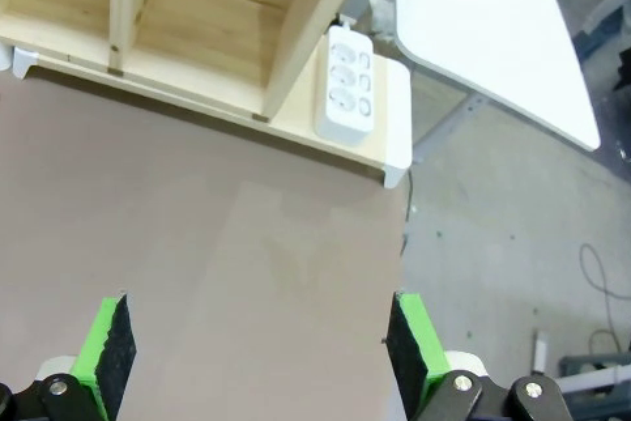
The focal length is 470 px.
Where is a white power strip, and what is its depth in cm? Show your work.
Position in the image: (345, 106)
Opposite edges: (318, 84), (373, 87)
Apparent size = sqrt((373 - 318)**2 + (87 - 84)**2) = 55 px
Physical size ~ 7.6 cm
Depth = focal length * physical size / apparent size = 470 * 7.6 / 55 = 64.9 cm
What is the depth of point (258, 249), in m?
0.58
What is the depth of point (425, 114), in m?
2.06
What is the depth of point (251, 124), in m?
0.60
